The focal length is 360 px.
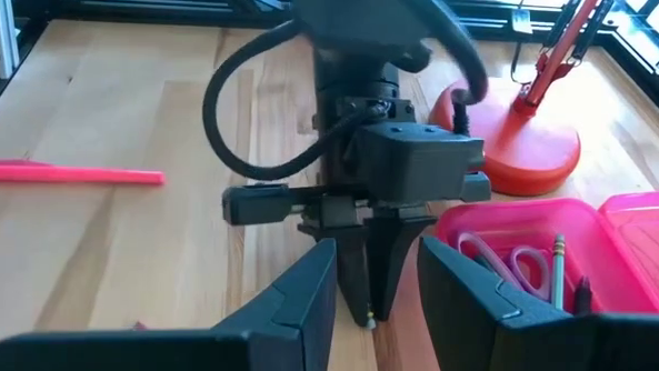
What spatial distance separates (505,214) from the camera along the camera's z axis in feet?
0.921

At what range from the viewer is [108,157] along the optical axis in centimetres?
30.4

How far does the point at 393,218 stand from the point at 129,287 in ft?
0.587

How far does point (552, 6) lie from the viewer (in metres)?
0.510

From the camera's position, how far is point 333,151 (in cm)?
21.0

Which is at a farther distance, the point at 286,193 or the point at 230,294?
the point at 230,294

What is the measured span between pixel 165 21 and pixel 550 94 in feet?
1.517

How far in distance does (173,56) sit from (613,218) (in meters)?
0.445

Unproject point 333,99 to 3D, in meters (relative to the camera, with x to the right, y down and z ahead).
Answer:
(0.003, -0.050, 0.212)

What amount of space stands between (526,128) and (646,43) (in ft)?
1.051

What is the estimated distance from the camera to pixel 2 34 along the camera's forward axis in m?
0.348

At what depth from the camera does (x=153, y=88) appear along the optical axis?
1.179 feet

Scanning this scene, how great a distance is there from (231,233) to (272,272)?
45 mm

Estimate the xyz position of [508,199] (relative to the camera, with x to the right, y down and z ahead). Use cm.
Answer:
(16.0, 1.2, 31.5)

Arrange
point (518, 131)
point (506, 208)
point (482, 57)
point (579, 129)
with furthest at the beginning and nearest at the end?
point (482, 57) > point (579, 129) > point (518, 131) > point (506, 208)

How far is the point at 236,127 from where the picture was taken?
0.338m

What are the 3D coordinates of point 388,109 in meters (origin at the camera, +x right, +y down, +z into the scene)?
(0.034, -0.043, 0.206)

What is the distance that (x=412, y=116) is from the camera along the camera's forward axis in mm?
211

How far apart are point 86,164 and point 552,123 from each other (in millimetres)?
423

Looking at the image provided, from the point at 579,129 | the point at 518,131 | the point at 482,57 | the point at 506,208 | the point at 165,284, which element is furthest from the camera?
the point at 482,57

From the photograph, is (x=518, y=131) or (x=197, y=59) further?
(x=197, y=59)

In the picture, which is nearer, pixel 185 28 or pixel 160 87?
pixel 160 87

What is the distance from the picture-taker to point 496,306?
0.062 meters
